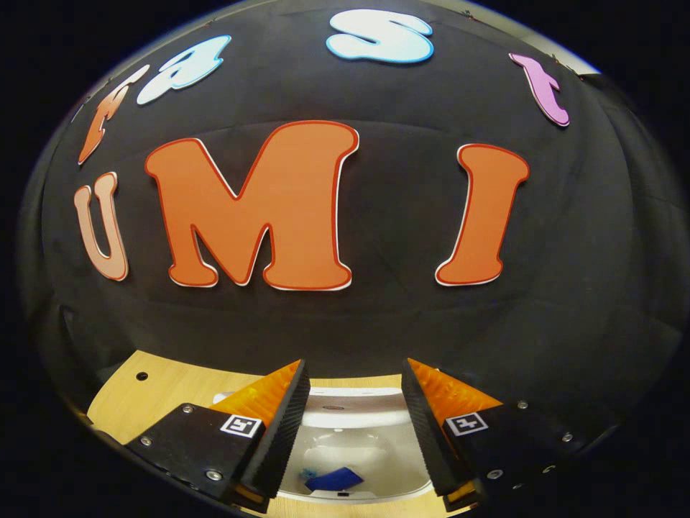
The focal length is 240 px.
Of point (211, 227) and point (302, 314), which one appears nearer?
point (211, 227)

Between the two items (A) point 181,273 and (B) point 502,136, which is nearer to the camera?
(B) point 502,136

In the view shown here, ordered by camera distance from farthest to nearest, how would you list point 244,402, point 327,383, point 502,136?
1. point 327,383
2. point 502,136
3. point 244,402

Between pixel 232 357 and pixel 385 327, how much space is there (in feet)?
1.244

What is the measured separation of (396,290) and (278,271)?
20.0 centimetres

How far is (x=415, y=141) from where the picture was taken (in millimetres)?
275

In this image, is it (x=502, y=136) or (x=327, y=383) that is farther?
(x=327, y=383)

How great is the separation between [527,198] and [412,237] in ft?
0.830

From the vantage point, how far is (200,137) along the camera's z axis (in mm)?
243

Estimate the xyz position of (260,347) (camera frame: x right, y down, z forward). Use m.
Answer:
(-0.189, 0.221, 0.455)

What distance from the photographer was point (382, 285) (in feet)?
1.256

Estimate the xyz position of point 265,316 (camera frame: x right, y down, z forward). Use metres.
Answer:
(-0.150, 0.122, 0.405)

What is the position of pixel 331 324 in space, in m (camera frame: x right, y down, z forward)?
(-0.026, 0.141, 0.422)

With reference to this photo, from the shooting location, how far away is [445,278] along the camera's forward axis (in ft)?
1.249

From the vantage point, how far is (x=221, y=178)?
0.275 m

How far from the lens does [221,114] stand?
232mm

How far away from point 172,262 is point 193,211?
127mm

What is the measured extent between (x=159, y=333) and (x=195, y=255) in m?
0.346

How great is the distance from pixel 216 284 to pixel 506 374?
743 mm

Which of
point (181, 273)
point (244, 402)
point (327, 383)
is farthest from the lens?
point (327, 383)

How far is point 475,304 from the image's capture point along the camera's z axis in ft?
1.383

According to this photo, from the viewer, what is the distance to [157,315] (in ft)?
1.310

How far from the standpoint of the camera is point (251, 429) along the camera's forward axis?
0.059m
